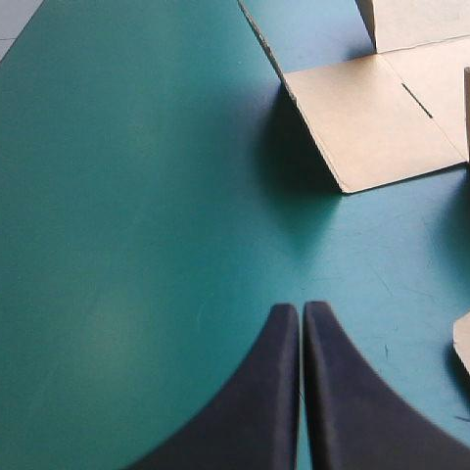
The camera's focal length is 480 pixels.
[request] Is the fingertip distance to the box near (378, 127) shorter than 60 centimeters? Yes or no?
[reply] Yes.
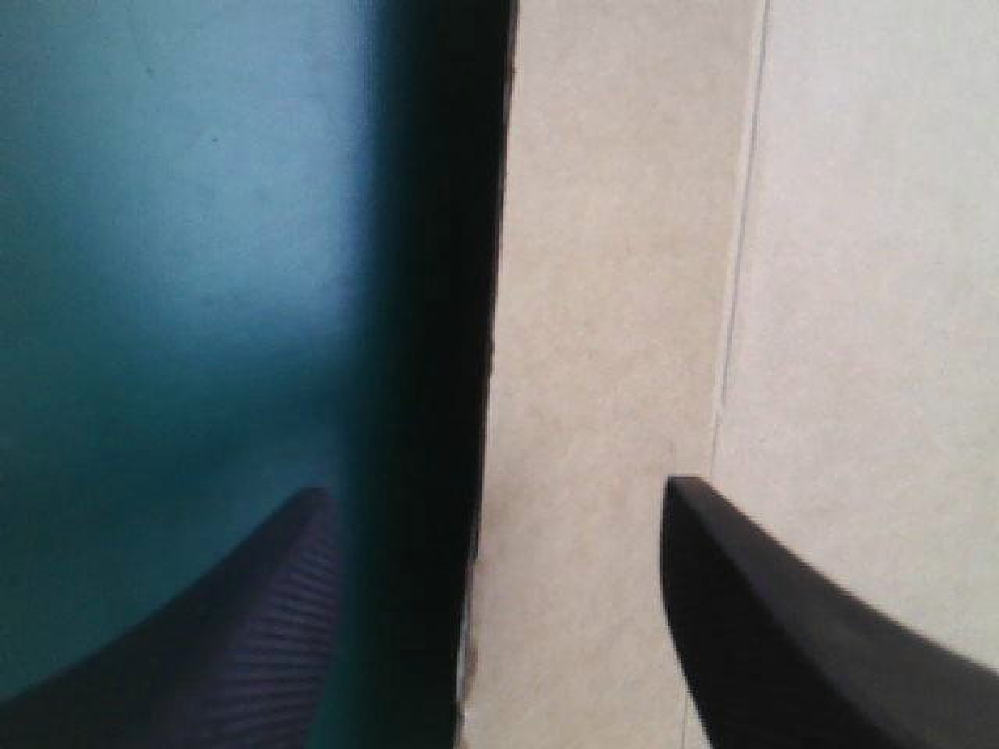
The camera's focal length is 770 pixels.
[request] Is the fingertip distance to the teal-green cover near (156, 234) shorter than 20 centimeters? Yes or no?
[reply] Yes.
